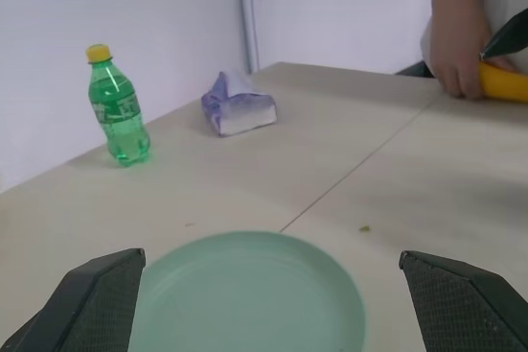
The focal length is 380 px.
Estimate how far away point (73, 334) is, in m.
0.063
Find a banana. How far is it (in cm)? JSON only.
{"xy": [499, 77], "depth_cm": 53.8}
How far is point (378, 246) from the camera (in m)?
0.352
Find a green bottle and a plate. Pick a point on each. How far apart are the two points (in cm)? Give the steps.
Green bottle: at (114, 100), depth ≈ 50.4 cm
Plate: at (250, 326), depth ≈ 29.5 cm
Gap in the image plane ≈ 30.6 cm
Depth gap = 50.4 - 29.5 = 20.9 cm
Straight-line distance = sqrt(gap in the image plane^2 + depth gap^2) = sqrt(30.6^2 + 20.9^2) = 37.1 cm
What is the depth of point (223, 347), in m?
0.283
